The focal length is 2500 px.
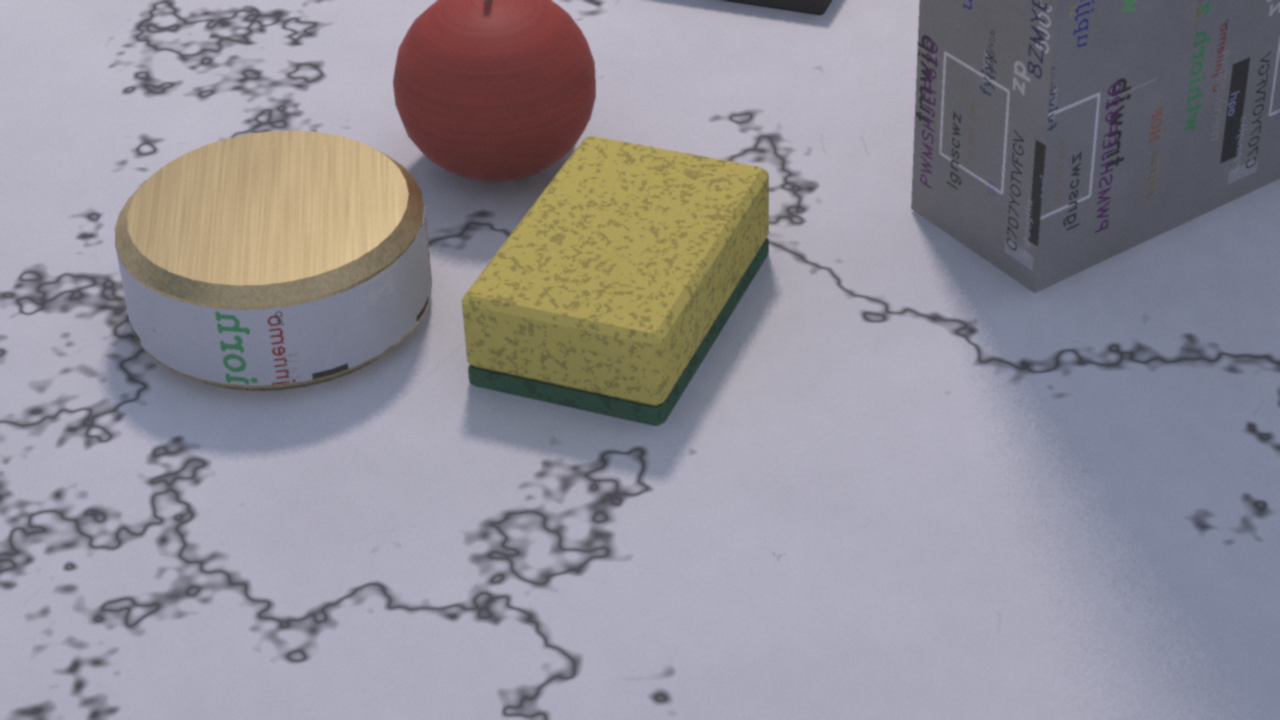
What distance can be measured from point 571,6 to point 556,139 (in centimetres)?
12.2

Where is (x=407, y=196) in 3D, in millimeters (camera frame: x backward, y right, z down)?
(-686, -64, -45)

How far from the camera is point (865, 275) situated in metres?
0.710

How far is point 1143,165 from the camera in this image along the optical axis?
0.699 meters

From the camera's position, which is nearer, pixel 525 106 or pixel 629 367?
pixel 629 367

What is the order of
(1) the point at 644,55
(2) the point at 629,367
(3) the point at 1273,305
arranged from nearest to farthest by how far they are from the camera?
1. (2) the point at 629,367
2. (3) the point at 1273,305
3. (1) the point at 644,55

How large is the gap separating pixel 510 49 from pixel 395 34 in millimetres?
121

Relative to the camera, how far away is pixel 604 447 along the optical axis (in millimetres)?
651

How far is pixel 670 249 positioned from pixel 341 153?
103mm

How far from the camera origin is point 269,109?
0.793m

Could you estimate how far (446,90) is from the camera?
2.362 feet

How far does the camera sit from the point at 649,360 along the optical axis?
64.4 cm

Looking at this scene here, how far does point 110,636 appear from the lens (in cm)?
60.0

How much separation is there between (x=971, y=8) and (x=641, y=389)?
5.44 inches

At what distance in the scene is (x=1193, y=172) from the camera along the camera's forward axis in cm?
71.5

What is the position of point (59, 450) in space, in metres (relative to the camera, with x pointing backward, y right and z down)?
(-0.658, -0.153, 0.024)
